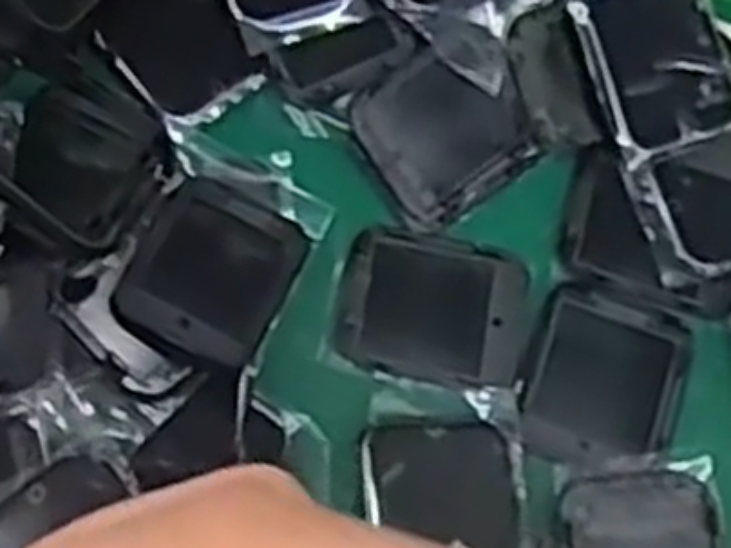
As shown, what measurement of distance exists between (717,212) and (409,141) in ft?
0.230

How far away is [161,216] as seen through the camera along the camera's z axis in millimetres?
285

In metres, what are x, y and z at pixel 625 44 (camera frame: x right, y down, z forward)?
(0.057, -0.052, 0.302)

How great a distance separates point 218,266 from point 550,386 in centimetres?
7.6

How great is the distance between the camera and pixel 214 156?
0.294 metres

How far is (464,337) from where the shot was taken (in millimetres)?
297

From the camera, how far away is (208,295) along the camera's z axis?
281 millimetres

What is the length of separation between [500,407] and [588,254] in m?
0.042

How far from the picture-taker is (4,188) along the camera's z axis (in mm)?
269

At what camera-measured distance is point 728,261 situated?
30.6 centimetres

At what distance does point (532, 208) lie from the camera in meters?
0.308

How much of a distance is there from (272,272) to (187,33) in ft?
0.202

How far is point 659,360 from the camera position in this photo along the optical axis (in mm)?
302

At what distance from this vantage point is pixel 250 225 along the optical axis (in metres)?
0.291

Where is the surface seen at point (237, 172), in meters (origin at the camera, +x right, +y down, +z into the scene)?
(-0.029, -0.023, 0.294)

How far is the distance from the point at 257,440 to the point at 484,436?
0.047 metres

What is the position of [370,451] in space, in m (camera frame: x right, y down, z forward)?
(0.000, 0.037, 0.282)

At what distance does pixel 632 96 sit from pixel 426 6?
0.050 metres
